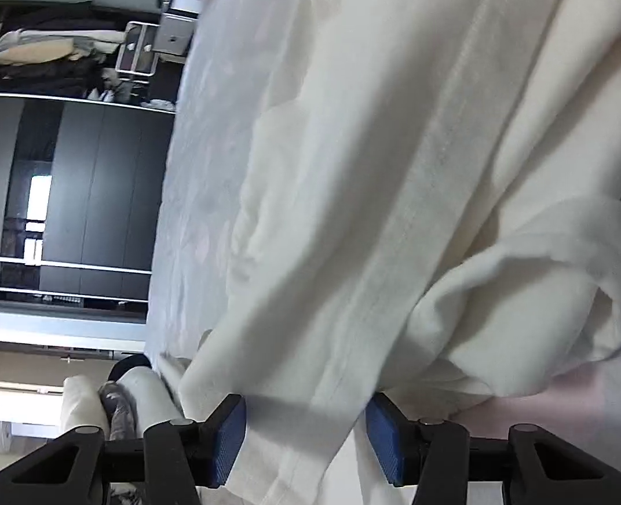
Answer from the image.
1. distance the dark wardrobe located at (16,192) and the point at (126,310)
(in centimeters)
Approximately 85.8 cm
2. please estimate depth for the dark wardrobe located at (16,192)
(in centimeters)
Approximately 185.5 cm
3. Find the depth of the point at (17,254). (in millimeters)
Approximately 1863 mm
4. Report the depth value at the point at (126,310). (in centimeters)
Approximately 211.9 cm
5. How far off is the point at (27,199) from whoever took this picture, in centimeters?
Approximately 188.2 cm
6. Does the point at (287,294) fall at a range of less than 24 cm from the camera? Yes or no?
Yes
